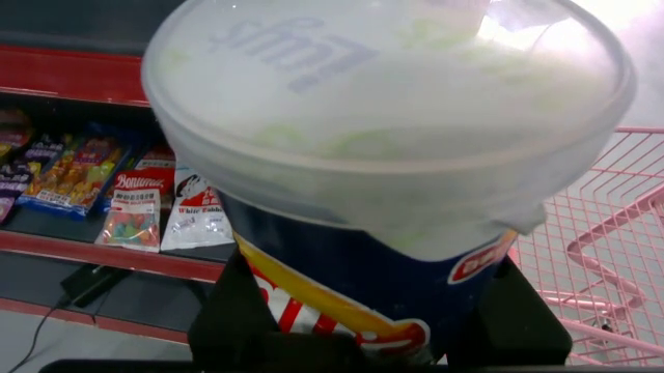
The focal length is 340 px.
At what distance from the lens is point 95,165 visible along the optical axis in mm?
718

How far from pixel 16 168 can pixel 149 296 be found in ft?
1.51

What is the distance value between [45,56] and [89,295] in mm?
903

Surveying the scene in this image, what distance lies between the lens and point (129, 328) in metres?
0.97

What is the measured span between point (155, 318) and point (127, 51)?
88.0 cm

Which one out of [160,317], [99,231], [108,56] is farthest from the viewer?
[160,317]

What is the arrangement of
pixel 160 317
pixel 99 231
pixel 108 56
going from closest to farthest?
pixel 108 56 < pixel 99 231 < pixel 160 317

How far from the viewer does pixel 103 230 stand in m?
0.65

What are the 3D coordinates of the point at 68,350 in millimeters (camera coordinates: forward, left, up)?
(967, 727, -462)

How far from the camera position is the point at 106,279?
98.2cm

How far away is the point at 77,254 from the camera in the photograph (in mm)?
660

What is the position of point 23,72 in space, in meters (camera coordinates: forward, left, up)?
(0.298, 0.263, 0.101)

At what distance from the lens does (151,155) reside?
743 mm

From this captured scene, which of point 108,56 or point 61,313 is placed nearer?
point 108,56

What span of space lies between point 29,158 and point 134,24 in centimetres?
67.4

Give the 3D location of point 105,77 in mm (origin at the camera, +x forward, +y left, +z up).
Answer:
(286, 186, 93)

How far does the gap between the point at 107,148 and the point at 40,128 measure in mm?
220

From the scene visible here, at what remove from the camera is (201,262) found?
2.017ft

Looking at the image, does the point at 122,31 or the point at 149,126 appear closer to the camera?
the point at 122,31

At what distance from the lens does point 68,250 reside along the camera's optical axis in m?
0.66

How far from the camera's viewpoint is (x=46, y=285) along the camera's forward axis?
97.4 cm

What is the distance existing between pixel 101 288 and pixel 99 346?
0.533 ft

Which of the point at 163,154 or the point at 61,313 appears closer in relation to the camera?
the point at 163,154
